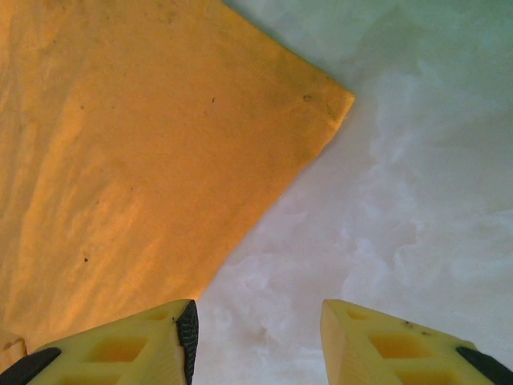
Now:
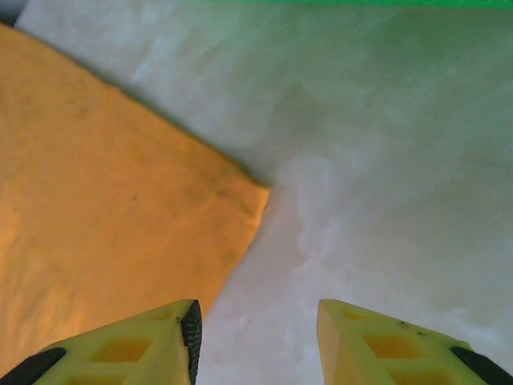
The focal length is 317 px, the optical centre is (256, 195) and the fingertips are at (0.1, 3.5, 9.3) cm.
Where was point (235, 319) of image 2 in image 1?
[297, 213]
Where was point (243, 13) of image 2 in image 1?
out of view
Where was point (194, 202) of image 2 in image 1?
[276, 105]
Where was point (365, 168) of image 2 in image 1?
[448, 86]
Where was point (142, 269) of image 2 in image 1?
[211, 165]
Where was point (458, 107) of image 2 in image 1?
out of view
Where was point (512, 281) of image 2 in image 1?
out of view
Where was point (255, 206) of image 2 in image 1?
[339, 110]
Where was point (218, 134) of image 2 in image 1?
[310, 46]
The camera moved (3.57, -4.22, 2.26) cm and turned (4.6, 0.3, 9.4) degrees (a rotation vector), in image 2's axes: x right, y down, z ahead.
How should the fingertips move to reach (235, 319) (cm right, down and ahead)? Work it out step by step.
Same point in image 1: (297, 213)
Lens distortion: small
With the camera's turn undone = (297, 213) rotated by (-4.6, -0.3, -9.4) degrees = (300, 232)
Shift in y = 232 - 319 = -87 px
Pixels from centre = 232 - 195 = 37 px
Depth = (focal length × move down - pixels from centre × move ahead) / shift = (317 × (-4.22) - 37 × 2.26) / (-87) = (-1337.74 - 83.62) / (-87) = -1421.36 / (-87) = 16.3 cm
Right of the camera = (x - centre x) × depth / focal length = (235 - 256) × 16.3 / 317 = -1.1 cm
Down from the camera = (y - centre y) × depth / focal length = (319 - 195) × 16.3 / 317 = 6.4 cm
From the fingertips = (right, down, depth) - fingertips = (-1.1, 6.4, 16.3) - (0.1, 3.5, 9.3) = (-1.2, 2.9, 7.0) cm
If I closed now, would that point be between the fingertips? no
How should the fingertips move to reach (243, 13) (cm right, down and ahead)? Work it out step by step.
Same point in image 1: out of view, so can't triangulate
Depth by eye ≈ 15.1 cm
Right of the camera = (x - centre x) × depth / focal length = (243 - 256) × 15.1 / 317 = -0.6 cm
Down from the camera = (y - centre y) × depth / focal length = (13 - 195) × 15.1 / 317 = -8.7 cm
From the fingertips = (right, down, depth) - fingertips = (-0.6, -8.7, 15.1) - (0.1, 3.5, 9.3) = (-0.7, -12.2, 5.8) cm
If I closed now, would that point be between the fingertips? no
